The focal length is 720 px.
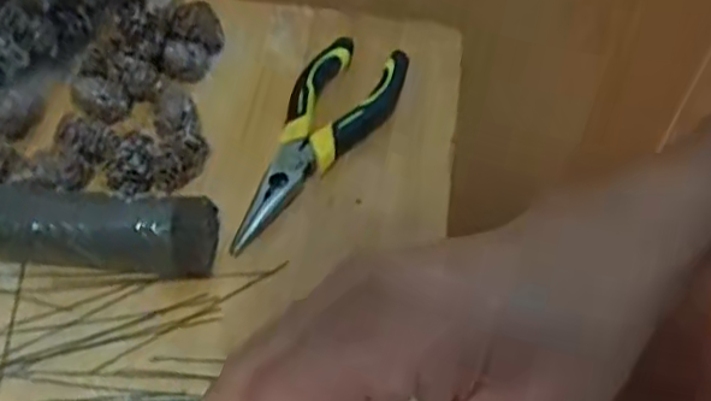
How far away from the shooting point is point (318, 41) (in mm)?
459

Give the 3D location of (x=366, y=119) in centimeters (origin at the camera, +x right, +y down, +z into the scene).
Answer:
(0.6, -4.4, 39.1)

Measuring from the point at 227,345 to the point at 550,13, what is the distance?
44.7 centimetres

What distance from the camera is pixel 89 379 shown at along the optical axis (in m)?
0.297

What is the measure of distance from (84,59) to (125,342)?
0.595 feet

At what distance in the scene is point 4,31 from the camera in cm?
39.5

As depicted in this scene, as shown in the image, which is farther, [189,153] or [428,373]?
[189,153]

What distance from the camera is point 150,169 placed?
14.06 inches

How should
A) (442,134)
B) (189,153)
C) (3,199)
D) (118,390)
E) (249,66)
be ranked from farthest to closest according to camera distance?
(249,66)
(442,134)
(189,153)
(3,199)
(118,390)

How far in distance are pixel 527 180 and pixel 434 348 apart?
2.699 ft

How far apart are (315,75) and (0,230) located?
0.185 m

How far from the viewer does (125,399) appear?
11.53 inches

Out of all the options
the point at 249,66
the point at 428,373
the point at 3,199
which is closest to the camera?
the point at 428,373

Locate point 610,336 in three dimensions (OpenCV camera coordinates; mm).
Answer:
(62, 33, 175)

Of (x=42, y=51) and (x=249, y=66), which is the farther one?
(x=249, y=66)

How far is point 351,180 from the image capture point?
1.229 feet

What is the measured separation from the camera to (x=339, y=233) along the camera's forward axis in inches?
13.79

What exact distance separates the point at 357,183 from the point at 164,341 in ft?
0.412

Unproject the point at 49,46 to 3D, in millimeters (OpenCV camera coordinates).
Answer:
(-171, -86, 401)

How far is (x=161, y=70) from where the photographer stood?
0.415 meters

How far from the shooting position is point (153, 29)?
0.403 m

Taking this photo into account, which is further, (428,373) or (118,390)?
(118,390)

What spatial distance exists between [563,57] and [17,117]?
1.704 feet
